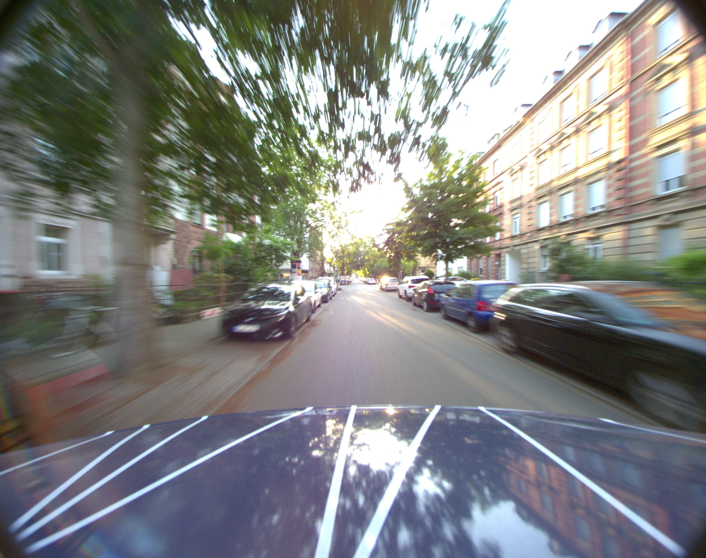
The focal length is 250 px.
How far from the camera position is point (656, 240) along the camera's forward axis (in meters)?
12.8

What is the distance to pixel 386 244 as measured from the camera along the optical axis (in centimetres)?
3228

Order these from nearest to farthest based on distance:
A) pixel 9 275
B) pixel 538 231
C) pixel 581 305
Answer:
pixel 581 305 → pixel 9 275 → pixel 538 231

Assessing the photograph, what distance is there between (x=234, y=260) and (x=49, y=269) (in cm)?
689

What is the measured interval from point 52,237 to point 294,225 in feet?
66.8

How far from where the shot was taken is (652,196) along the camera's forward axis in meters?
12.8

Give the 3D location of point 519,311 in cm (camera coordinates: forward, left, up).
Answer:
(484, -321, -57)

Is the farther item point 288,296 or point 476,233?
point 476,233

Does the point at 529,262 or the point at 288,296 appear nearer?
the point at 288,296

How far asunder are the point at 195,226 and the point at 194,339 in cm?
1431

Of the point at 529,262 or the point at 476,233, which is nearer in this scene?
the point at 476,233

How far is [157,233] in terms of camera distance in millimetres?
13541

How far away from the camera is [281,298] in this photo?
8.90 meters

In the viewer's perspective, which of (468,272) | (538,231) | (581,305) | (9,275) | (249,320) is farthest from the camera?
(468,272)

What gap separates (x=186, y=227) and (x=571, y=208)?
23.4 m

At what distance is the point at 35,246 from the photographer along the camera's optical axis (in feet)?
29.0

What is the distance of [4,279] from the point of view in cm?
801

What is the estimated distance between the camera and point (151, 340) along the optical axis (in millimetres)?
3935

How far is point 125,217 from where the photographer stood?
142 inches

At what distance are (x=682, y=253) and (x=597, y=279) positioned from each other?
5523 mm

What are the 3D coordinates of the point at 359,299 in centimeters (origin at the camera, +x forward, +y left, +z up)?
(1914, -41, -135)

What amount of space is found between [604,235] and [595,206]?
2172 mm

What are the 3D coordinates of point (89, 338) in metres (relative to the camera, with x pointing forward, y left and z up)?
(3.35, 3.58, -0.76)
